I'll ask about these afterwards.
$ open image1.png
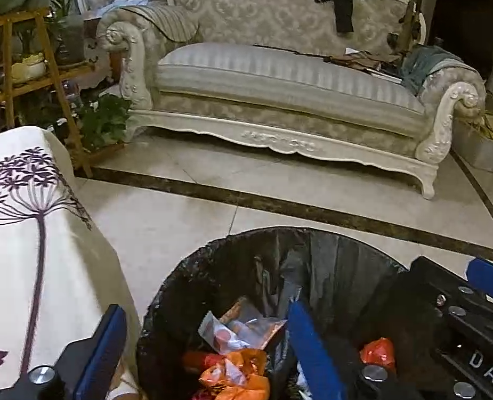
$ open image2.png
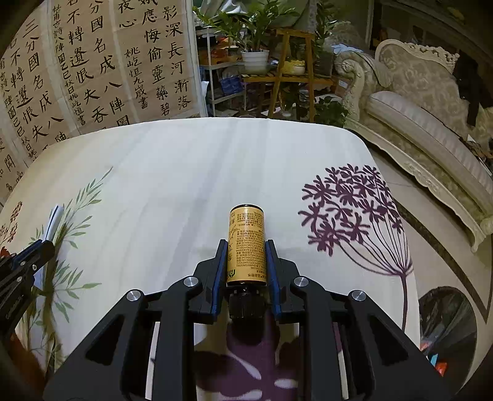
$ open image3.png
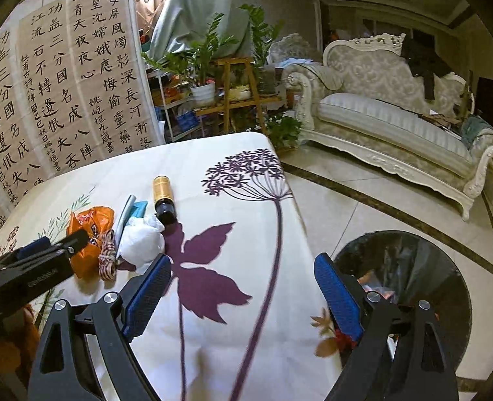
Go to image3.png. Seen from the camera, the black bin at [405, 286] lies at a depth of 8.6 inches.
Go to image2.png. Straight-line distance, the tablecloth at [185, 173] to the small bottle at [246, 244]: 4.3 inches.
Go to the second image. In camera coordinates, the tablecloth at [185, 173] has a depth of 7.1 inches.
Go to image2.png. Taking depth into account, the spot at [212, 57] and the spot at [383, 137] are 49.4 inches apart.
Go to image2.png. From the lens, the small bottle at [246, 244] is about 4.1 inches away.
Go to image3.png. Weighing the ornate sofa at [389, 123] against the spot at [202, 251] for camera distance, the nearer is the spot at [202, 251].
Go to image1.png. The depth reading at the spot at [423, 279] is 5.6 inches.
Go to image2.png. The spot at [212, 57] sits 35.6 inches from the camera.
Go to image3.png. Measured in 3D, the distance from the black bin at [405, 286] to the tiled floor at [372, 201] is 39.7 inches.
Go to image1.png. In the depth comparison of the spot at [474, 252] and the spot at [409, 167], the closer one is the spot at [474, 252].
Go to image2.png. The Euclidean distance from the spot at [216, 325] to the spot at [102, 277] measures 3.9 inches.
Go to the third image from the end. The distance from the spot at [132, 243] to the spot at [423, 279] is 40.1 inches.
